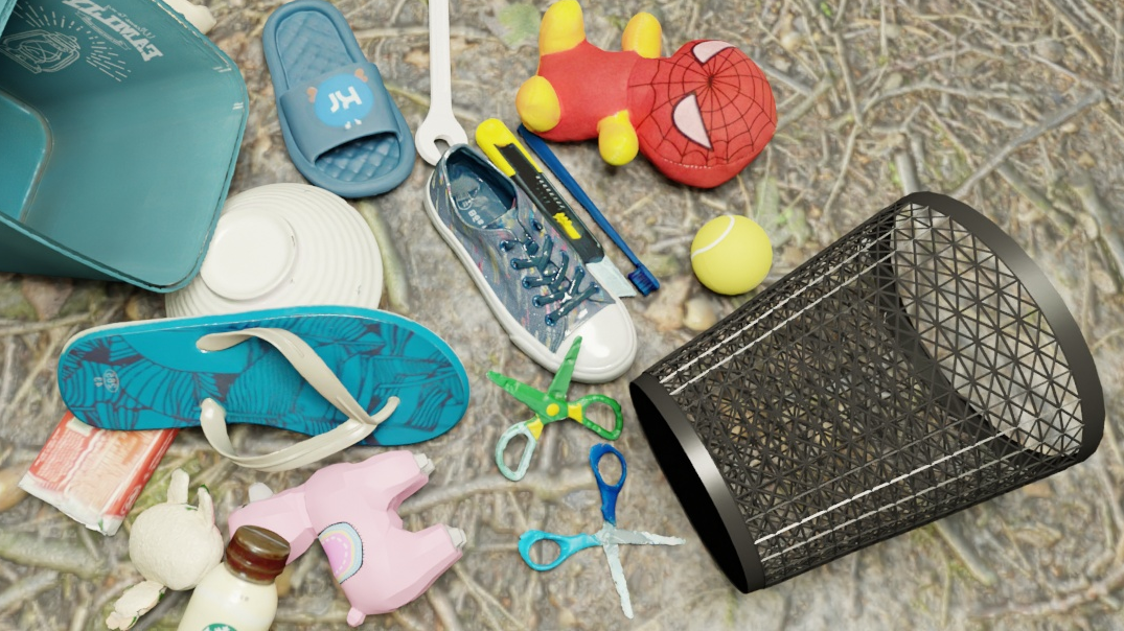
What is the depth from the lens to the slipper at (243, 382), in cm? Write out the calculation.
Edge pixels: (58, 374), (466, 374)
Physical size parallel to the image plane ~ 29.3 cm
Apparent size = 466 - 58 = 408 px
Focal length ~ 960 px
Distance from the camera = focal length * physical size / apparent size = 960 * 29.3 / 408 = 68.9 cm
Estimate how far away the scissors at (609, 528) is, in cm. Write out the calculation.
Edge pixels: (620, 452), (528, 566)
Physical size parallel to the image plane ~ 11.1 cm
Apparent size = sqrt((620 - 528)**2 + (566 - 452)**2) = 146 px
Distance from the camera = focal length * physical size / apparent size = 960 * 11.1 / 146 = 73.0 cm
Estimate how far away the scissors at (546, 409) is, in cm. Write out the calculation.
Edge pixels: (495, 459), (620, 406)
Physical size parallel to the image plane ~ 10.4 cm
Apparent size = sqrt((620 - 495)**2 + (459 - 406)**2) = 136 px
Distance from the camera = focal length * physical size / apparent size = 960 * 10.4 / 136 = 73.4 cm
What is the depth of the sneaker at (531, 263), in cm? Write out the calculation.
Edge pixels: (436, 163), (622, 375)
Physical size parallel to the image plane ~ 22.6 cm
Apparent size = sqrt((622 - 436)**2 + (375 - 163)**2) = 282 px
Distance from the camera = focal length * physical size / apparent size = 960 * 22.6 / 282 = 76.9 cm
